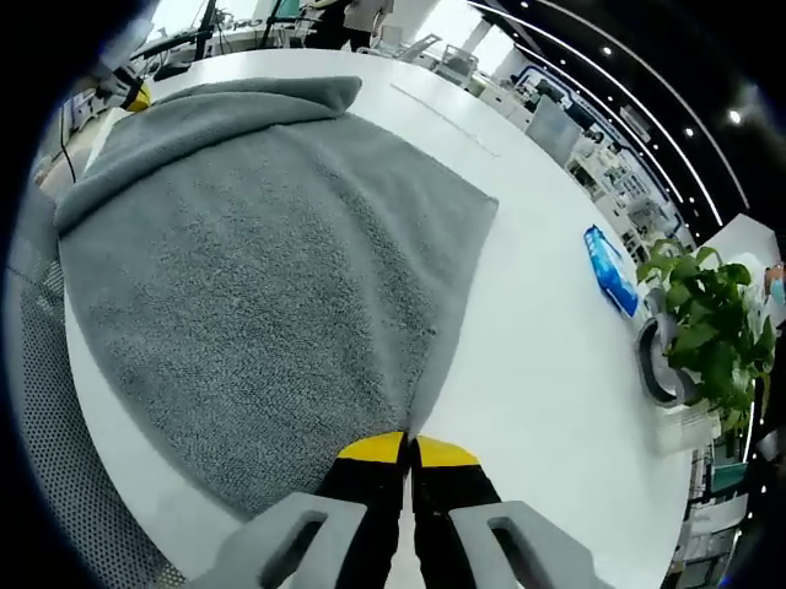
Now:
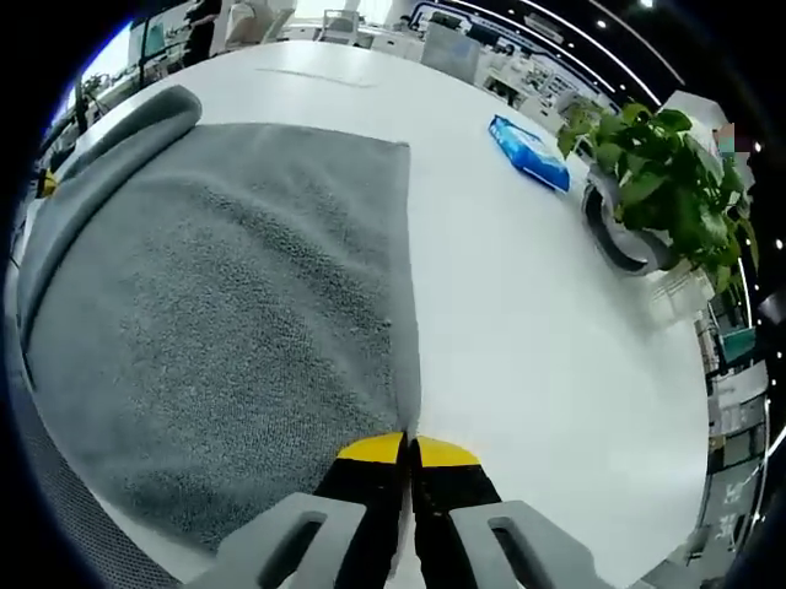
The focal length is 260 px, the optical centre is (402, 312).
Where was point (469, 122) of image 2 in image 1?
[571, 224]
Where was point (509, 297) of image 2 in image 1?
[580, 414]
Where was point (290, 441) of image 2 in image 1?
moved
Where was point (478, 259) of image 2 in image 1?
[570, 377]
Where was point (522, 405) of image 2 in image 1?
[566, 500]
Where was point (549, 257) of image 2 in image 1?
[609, 381]
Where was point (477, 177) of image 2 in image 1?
[576, 293]
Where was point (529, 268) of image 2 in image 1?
[596, 390]
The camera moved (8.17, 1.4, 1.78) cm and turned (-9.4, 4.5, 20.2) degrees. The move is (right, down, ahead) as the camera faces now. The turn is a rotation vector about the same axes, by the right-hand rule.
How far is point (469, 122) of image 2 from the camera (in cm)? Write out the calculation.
In image 1: (571, 224)
Lens distortion: too large to triangulate
Depth by eye ≈ 35.5 cm
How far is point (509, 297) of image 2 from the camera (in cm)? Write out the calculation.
In image 1: (580, 414)
Lens distortion: too large to triangulate
Depth by eye ≈ 18.2 cm
